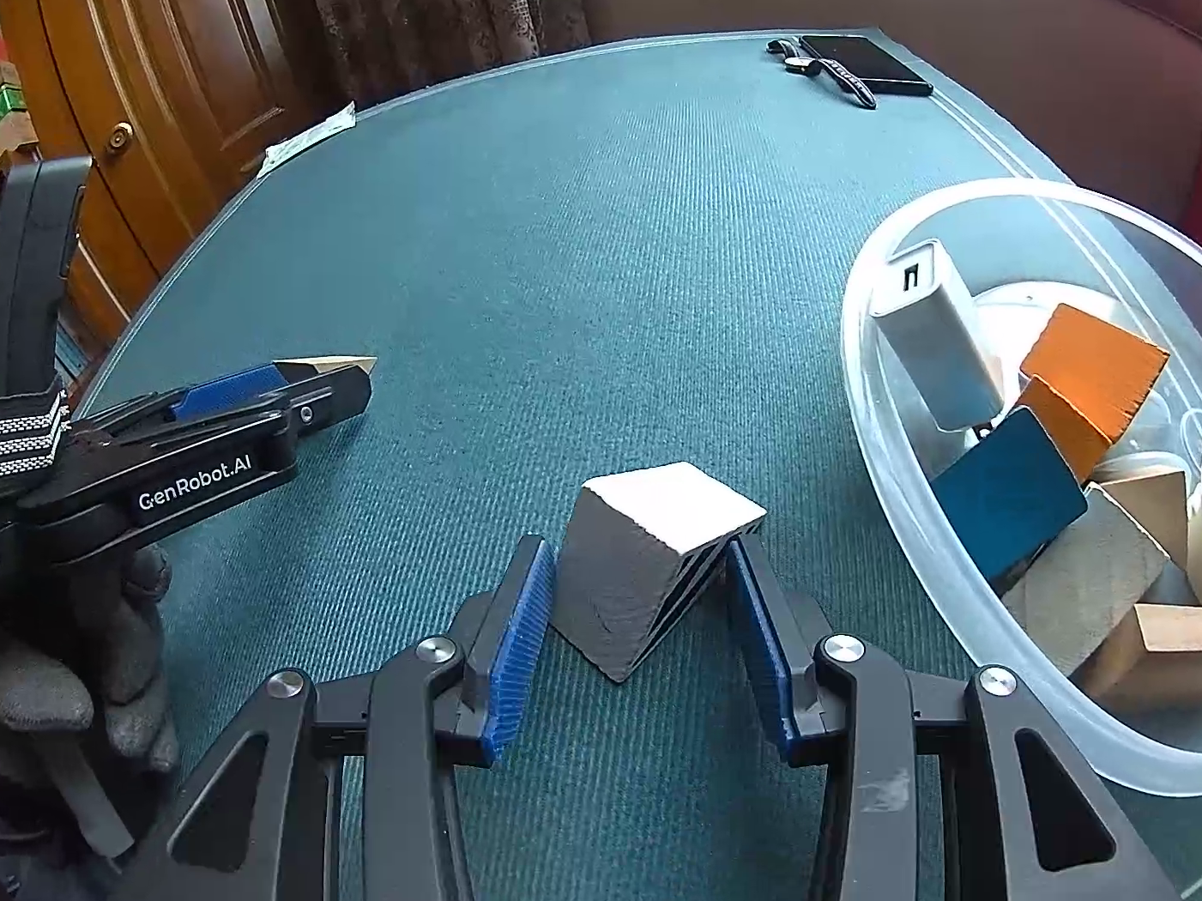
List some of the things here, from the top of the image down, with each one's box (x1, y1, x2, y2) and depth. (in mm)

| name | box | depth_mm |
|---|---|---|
| black smartphone | [799, 35, 933, 96] | 324 |
| white power adapter | [869, 239, 1005, 431] | 107 |
| orange block | [1018, 377, 1111, 484] | 100 |
| blue block | [932, 407, 1086, 581] | 98 |

